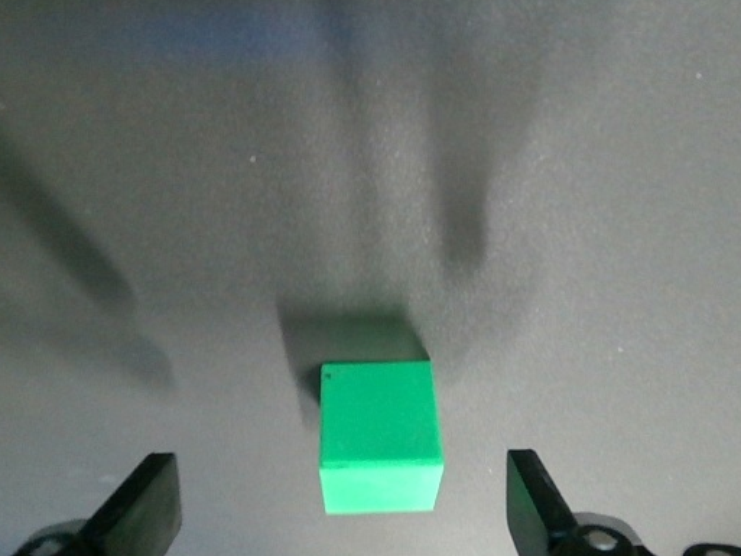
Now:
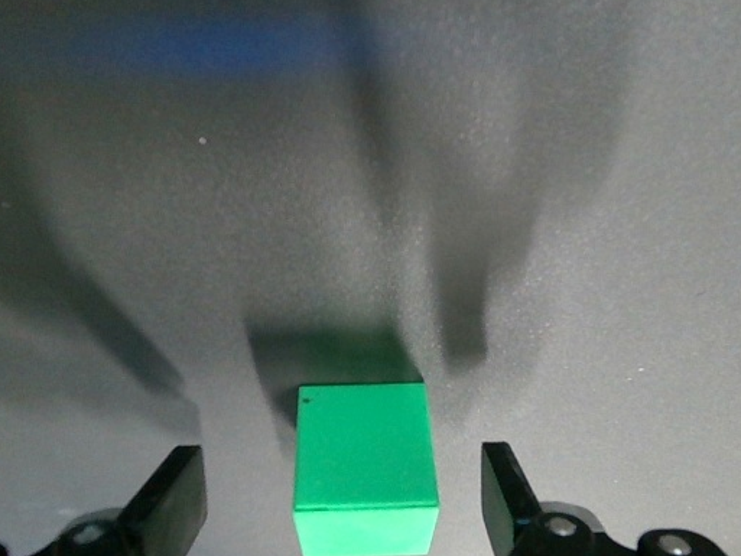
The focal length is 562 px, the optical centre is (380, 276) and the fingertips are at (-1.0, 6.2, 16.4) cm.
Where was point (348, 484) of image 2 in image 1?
[366, 445]
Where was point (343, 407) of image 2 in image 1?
[360, 383]
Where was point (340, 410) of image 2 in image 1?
[358, 385]
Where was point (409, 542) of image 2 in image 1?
[417, 498]
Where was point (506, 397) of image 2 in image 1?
[501, 375]
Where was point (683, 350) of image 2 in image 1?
[656, 332]
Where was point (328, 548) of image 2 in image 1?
[348, 503]
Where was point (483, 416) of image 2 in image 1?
[481, 391]
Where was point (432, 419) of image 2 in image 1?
[437, 392]
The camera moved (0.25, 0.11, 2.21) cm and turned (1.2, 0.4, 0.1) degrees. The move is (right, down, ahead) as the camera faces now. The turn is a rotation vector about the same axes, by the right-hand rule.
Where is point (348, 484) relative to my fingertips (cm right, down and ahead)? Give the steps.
In image 1: (366, 445)
Lens distortion: small
Corrected for the turn = (366, 445) rotated by (-1.2, -0.4, -0.1) degrees = (362, 458)
Shift in y = 458 - 484 = -26 px
Pixels from centre = 458 - 276 = 182 px
Depth = (focal length · move down - pixels from centre · move ahead) / shift = (562 · 0.11 - 182 · 2.21) / (-26) = (61.82 - 402.22) / (-26) = -340.4 / (-26) = 13.1 cm
Right of the camera = (x - centre x) · depth / focal length = (348 - 380) · 13.1 / 562 = -0.7 cm
Down from the camera = (y - centre y) · depth / focal length = (484 - 276) · 13.1 / 562 = 4.8 cm
From the fingertips = (right, down, depth) - fingertips = (-0.7, 4.8, 13.1) - (-1.0, 6.2, 16.4) = (0.3, -1.4, -3.3) cm
Between the fingers? maybe
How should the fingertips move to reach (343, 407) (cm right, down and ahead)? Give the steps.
In image 1: (360, 383)
Lens distortion: small
Corrected for the turn = (360, 383) rotated by (-1.2, -0.4, -0.1) degrees = (356, 395)
Shift in x = 356 - 343 = 13 px
Pixels from centre = 356 - 380 = -24 px
Depth = (focal length · move right - pixels from centre · move ahead) / shift = (562 · 0.25 - (-24) · 2.21) / 13 = (140.5 - (-53.04)) / 13 = 193.54 / 13 = 14.9 cm
Right of the camera = (x - centre x) · depth / focal length = (343 - 380) · 14.9 / 562 = -1.0 cm
Down from the camera = (y - centre y) · depth / focal length = (407 - 276) · 14.9 / 562 = 3.5 cm
From the fingertips = (right, down, depth) - fingertips = (-1.0, 3.5, 14.9) - (-1.0, 6.2, 16.4) = (0.0, -2.7, -1.5) cm
Between the fingers? no
